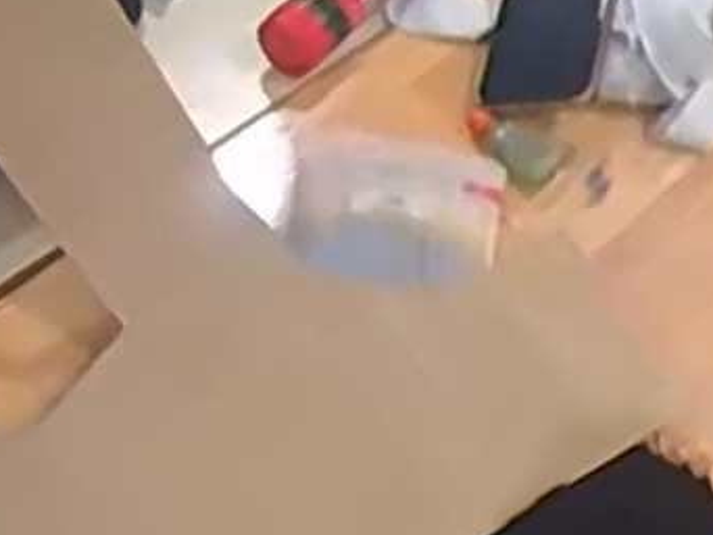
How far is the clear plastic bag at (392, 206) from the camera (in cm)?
79.3
